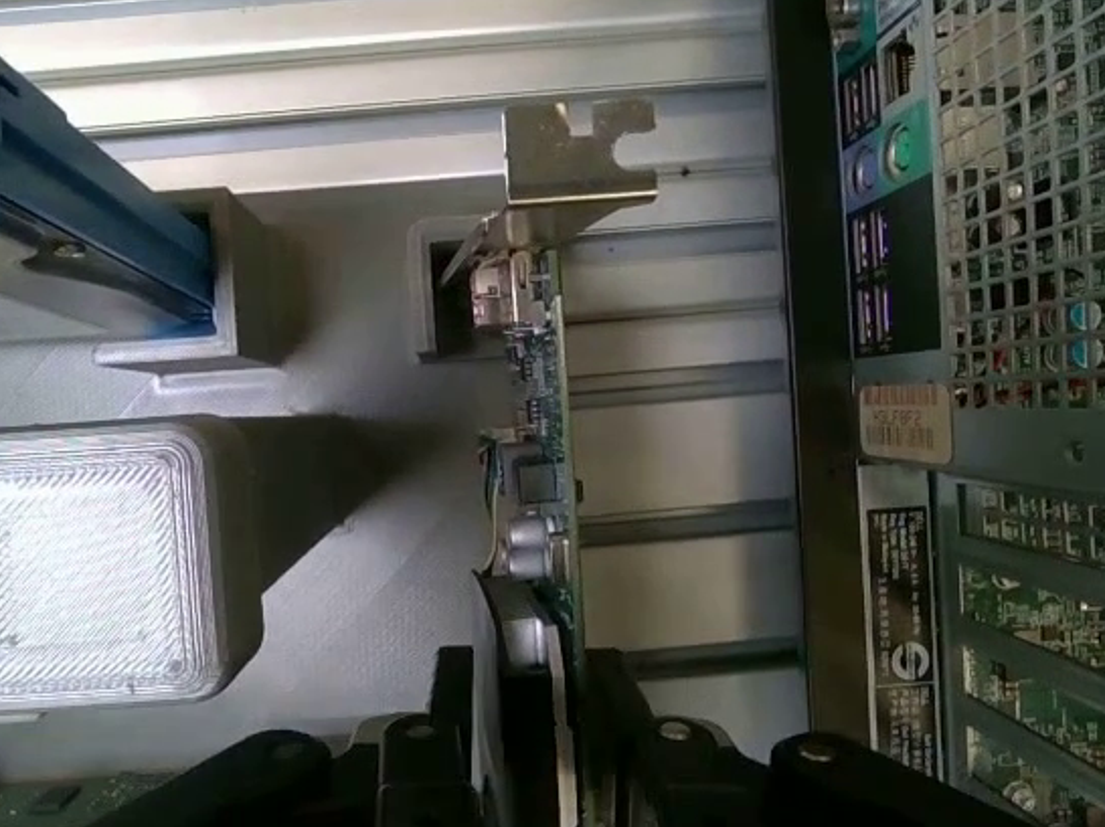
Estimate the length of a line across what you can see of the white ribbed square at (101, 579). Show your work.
Real size ≈ 2.7 cm
Edge pixels: (92, 425), (110, 705)
Size in the image = √((110 - 92)² + (705 - 425)²) = 281 px
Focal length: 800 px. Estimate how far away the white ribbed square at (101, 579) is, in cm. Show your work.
Distance = focal length · real size / size in the image = 800 · 2.7 / 281 = 7.7 cm
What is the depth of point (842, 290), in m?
0.21
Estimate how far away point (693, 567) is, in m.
0.22
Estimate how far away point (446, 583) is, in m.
0.22
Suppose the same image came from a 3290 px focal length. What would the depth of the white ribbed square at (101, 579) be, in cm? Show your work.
Distance = focal length · real size / size in the image = 3290 · 2.7 / 281 = 31.6 cm
